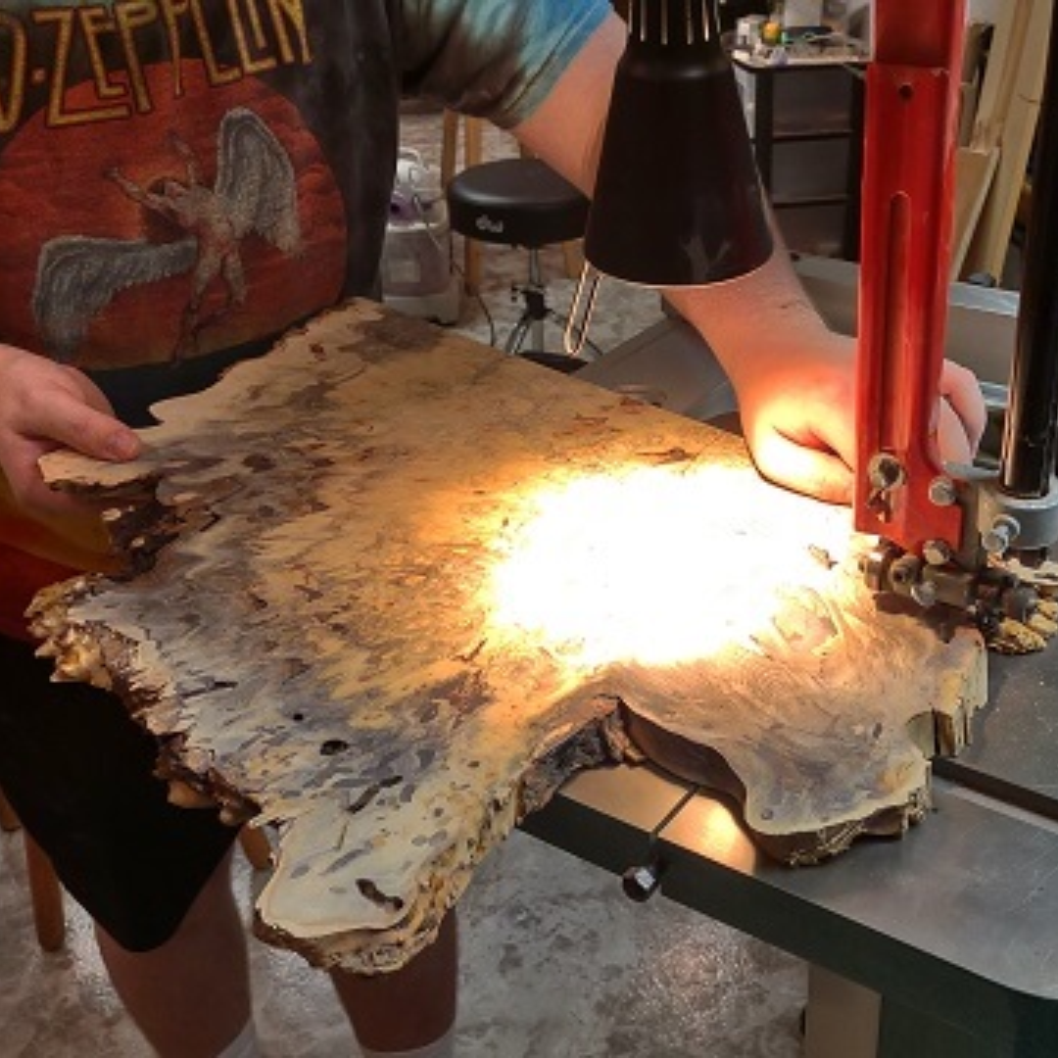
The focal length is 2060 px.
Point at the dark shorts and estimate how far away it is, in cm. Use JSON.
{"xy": [77, 783], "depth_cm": 156.3}
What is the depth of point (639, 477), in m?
1.446
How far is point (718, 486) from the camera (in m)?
1.439
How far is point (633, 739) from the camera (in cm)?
123.5
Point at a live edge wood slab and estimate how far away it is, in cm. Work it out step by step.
Location: (483, 621)
Edge pixels: (42, 595), (977, 692)
Span in pixels = √((977 - 42)² + (692 - 595)²) = 940 px
Physical span ≈ 58.6 cm
Depth = focal length × physical span / span in pixels = 2060 × 58.6 / 940 = 128.4 cm
